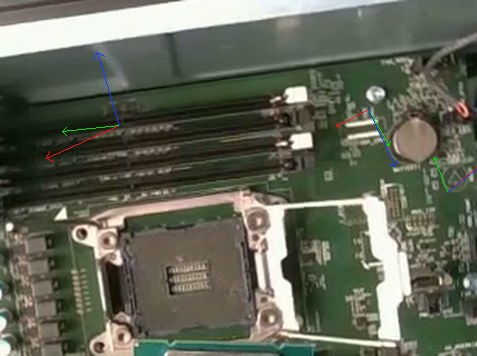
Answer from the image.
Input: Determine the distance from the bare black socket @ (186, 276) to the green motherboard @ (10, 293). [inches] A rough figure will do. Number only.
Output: 3
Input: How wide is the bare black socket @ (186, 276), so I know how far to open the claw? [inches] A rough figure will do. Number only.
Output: 2
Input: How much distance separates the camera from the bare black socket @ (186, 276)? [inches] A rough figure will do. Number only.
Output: 12
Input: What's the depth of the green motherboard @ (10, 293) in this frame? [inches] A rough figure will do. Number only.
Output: 12
